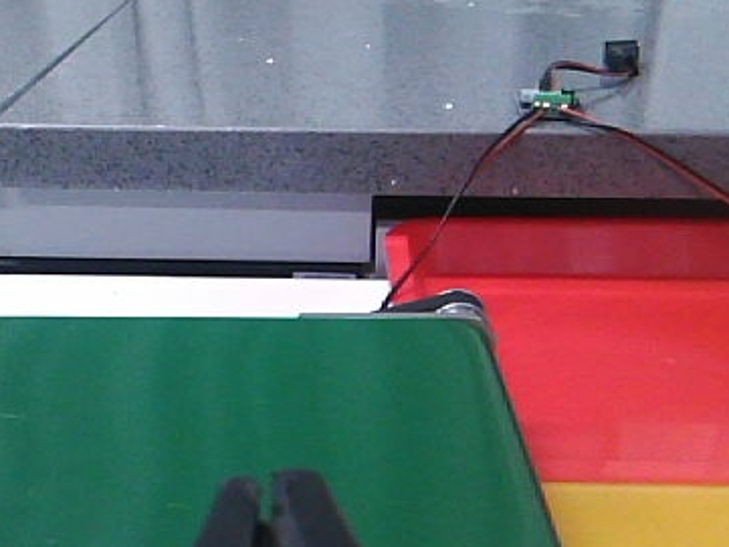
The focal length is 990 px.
Operator: distance between the red tray located at (719,376) and the surface at (431,384) in inches? Round it. Tell me briefly.
Robot: 8 inches or so.
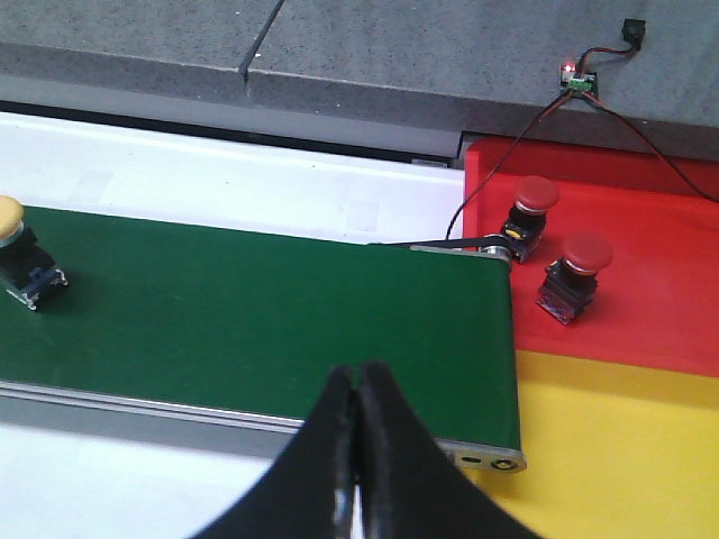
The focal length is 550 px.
Operator: distance between the yellow tray located at (629,450) and the surface at (283,154) in inches? Round it. Tell me briefly.
Robot: 17 inches or so.
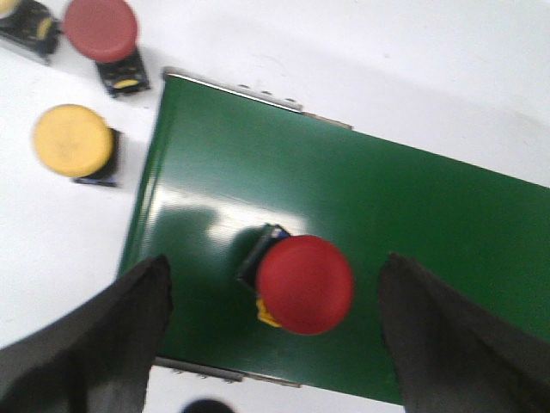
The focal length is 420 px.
Operator: distance between the surface at (4,62) and the green belt located at (405,206) in inches? Round it. Tell me briefly.
Robot: 11 inches or so.
